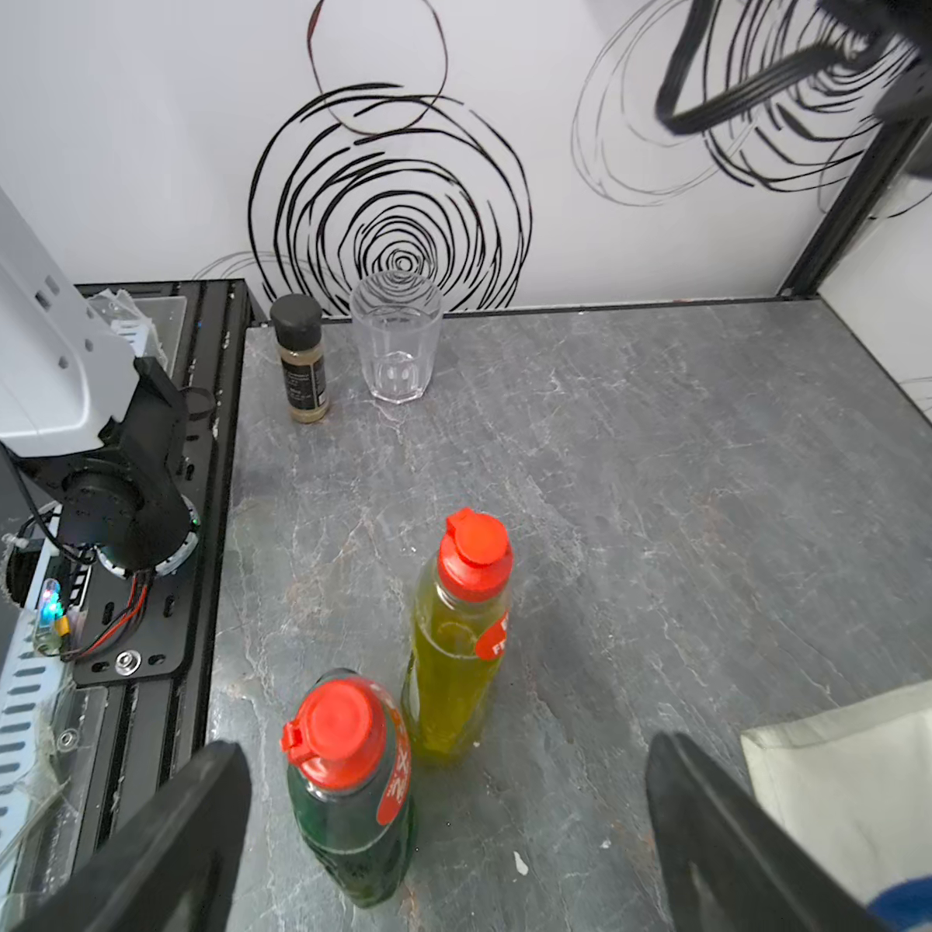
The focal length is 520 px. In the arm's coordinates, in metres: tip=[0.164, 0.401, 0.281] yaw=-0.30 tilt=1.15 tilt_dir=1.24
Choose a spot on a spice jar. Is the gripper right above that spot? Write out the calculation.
Spice jar: pixel (301, 359)
Spot straight below the gripper: (409, 869)
Gap right in the image ≈ -0.111 m
Gap up in the image ≈ 0.315 m
Image right, in the arm's axes = (cos(yaw), sin(yaw)) = (cos(-0.30), sin(-0.30)) = (0.955, -0.296)
Image up, in the arm's axes = (-sin(yaw), cos(yaw)) = (0.296, 0.955)
Move = gap right · image right + gap up · image up = -0.111 · (0.955, -0.296) + 0.315 · (0.296, 0.955) = (-0.013, 0.334) m
New position = tip + move = (0.164, 0.401) + (-0.013, 0.334) = (0.151, 0.735) m
Distance to move = √((-0.013)² + 0.334²) = 0.334 m
Lined up (within 0.02 m)? 0.334 ≥ 0.02, so no
